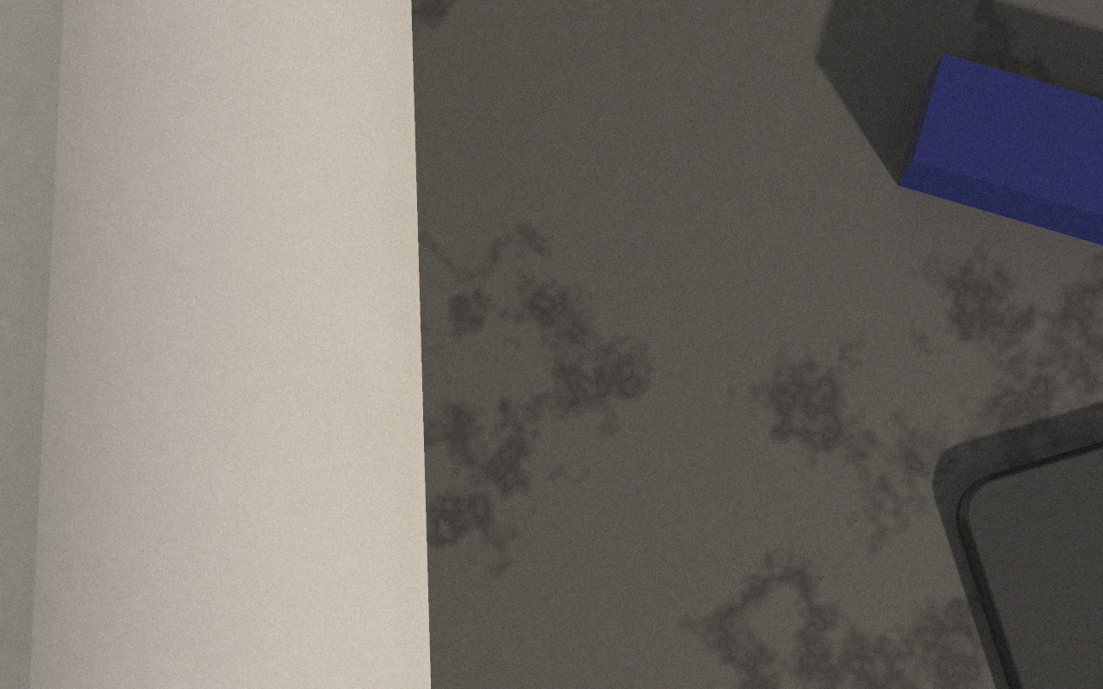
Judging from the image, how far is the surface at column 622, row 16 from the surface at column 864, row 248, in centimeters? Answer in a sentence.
A straight line from the surface at column 622, row 16 to the surface at column 864, row 248 would be 8.7 cm long.

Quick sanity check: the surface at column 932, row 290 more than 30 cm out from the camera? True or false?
true

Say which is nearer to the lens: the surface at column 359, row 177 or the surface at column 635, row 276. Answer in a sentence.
Between the surface at column 359, row 177 and the surface at column 635, row 276, the lens is nearest to the surface at column 359, row 177.

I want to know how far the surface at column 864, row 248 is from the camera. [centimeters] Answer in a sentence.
The surface at column 864, row 248 lies at roughly 61.2 cm from the camera.

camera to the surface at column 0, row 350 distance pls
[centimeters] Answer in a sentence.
The surface at column 0, row 350 appears at a camera distance of 31.6 cm.

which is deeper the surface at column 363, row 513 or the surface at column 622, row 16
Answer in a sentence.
Comparing how far the surface at column 363, row 513 and the surface at column 622, row 16 are from the camera, the farther is the surface at column 622, row 16.

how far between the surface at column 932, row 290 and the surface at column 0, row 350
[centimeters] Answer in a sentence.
The vector from the surface at column 932, row 290 to the surface at column 0, row 350 has a length of 34.0 cm.

